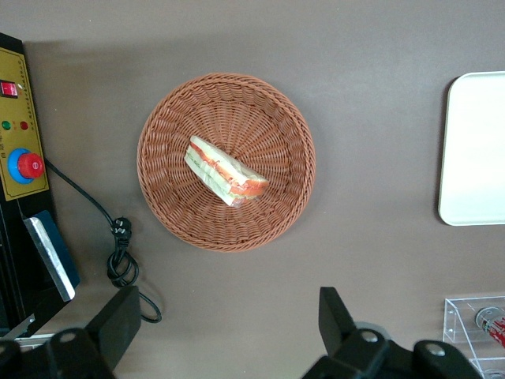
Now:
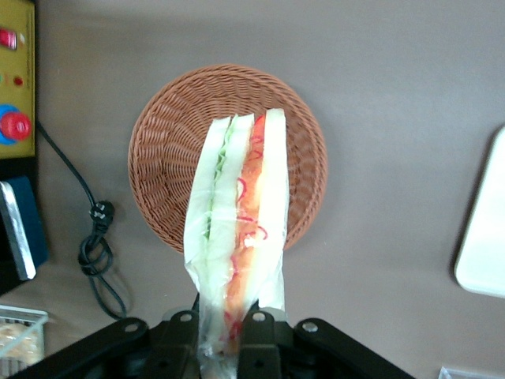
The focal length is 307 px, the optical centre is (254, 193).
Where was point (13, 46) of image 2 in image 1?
[15, 95]
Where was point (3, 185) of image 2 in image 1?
[32, 220]
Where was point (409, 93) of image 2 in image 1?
[370, 68]
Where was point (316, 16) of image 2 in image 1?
[276, 18]
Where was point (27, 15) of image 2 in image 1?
[19, 65]
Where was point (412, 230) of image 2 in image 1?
[396, 186]
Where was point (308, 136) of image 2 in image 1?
[291, 122]
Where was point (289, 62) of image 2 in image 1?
[261, 62]
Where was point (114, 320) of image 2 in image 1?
[151, 323]
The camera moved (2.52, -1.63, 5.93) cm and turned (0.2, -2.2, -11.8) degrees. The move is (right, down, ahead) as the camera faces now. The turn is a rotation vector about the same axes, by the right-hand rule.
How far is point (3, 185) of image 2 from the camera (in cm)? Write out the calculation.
In image 1: (32, 220)
Lens distortion: small
With the camera's turn undone = (32, 220) rotated by (-0.2, 2.2, 11.8) degrees = (48, 177)
Shift in x = 48 − 3 = 45 px
Pixels from centre = 48 − 254 = -206 px
Depth = (focal length × move right − pixels from centre × move ahead) ÷ shift = (307 × 2.52 − (-206) × 5.93) ÷ 45 = (773.64 − (-1221.58)) ÷ 45 = 1995.22 ÷ 45 = 44.3 cm
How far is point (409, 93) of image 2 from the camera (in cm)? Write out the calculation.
In image 1: (370, 68)
Lens distortion: small
With the camera's turn undone = (370, 68) rotated by (-0.2, 2.2, 11.8) degrees = (407, 95)
Shift in x = 407 − 409 = -2 px, too small to triangulate
Estimated depth ≈ 45.0 cm
